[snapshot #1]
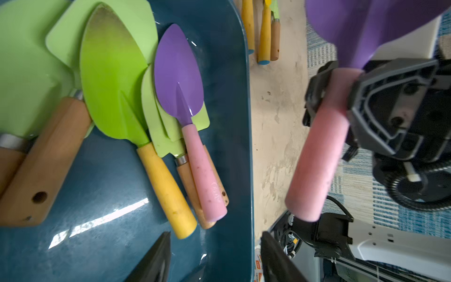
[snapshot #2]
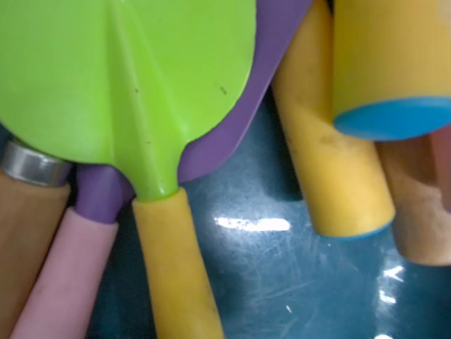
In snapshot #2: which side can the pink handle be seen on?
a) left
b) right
a)
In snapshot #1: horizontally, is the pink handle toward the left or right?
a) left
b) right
b)
